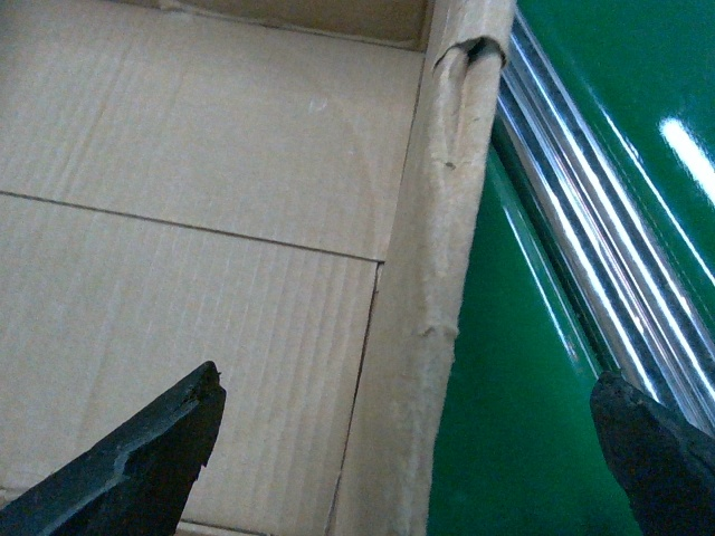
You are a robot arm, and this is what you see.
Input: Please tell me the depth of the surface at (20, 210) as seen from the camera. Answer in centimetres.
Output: 24.6 cm, roughly.
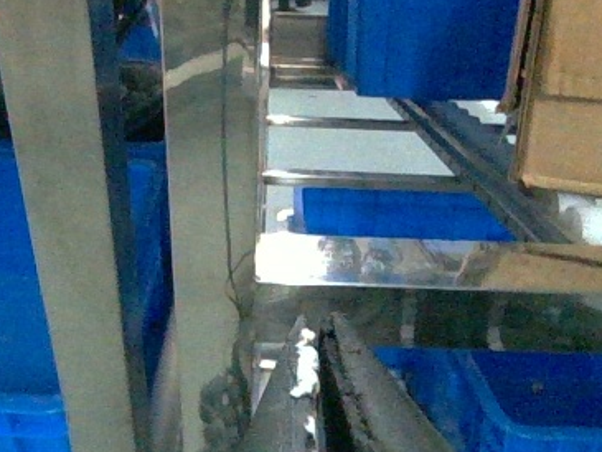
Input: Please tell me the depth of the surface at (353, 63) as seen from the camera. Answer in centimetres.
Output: 74.1 cm, roughly.
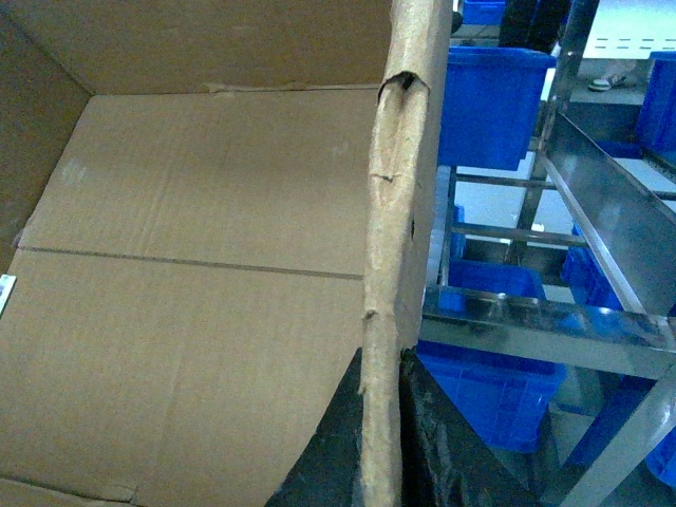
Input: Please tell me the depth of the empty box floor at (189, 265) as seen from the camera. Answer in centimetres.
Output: 28.6 cm, roughly.
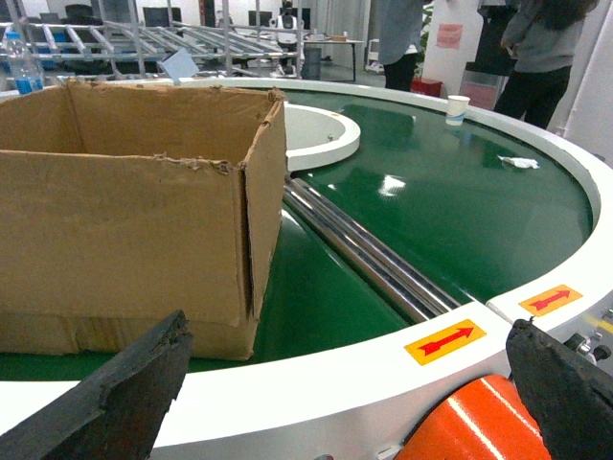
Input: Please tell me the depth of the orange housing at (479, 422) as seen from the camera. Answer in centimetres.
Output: 28.6 cm, roughly.
